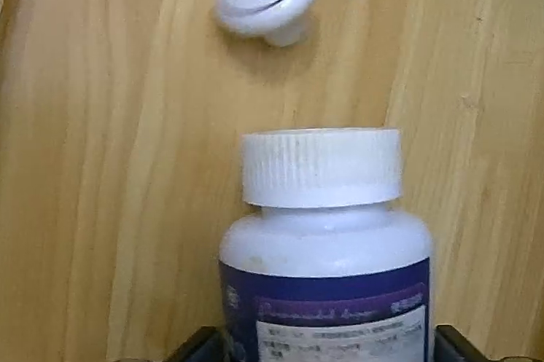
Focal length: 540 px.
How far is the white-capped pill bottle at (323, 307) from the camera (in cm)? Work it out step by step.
True span ≈ 4.4 cm
Edges: (224, 307), (428, 307)
Span in the image = 428 − 224 = 204 px
Depth = focal length × true span / span in the image = 540 × 4.4 / 204 = 11.6 cm
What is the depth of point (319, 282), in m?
0.107
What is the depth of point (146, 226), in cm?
14.9
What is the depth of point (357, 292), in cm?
10.8
